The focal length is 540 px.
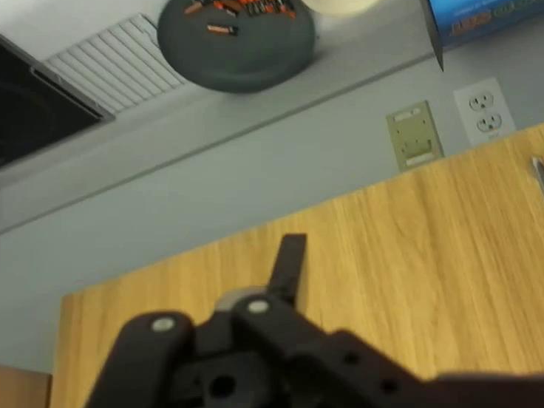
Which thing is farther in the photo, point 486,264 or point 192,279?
point 192,279

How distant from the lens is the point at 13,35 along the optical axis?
35.90 inches

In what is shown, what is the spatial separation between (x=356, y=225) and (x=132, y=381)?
0.327 meters

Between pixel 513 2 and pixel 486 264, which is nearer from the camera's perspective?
pixel 486 264

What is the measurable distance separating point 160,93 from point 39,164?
353 mm

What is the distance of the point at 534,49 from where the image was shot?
77.8cm

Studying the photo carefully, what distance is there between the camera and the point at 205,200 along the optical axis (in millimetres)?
990

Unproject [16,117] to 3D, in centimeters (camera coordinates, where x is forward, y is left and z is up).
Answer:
(108.5, 47.2, 16.4)

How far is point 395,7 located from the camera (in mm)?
893

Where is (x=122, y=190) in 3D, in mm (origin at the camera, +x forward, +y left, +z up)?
(1100, 286, 28)

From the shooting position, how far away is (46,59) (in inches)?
37.87

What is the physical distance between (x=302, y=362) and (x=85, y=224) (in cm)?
108.3

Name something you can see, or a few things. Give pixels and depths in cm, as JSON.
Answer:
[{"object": "tan wooden cabinet", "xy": [461, 273], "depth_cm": 35.8}]

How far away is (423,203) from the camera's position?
1.281 ft

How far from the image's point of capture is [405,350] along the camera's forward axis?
0.359m

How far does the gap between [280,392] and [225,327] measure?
2.1 centimetres

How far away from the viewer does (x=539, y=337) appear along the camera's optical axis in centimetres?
32.0

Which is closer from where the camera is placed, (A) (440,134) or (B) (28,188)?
(A) (440,134)
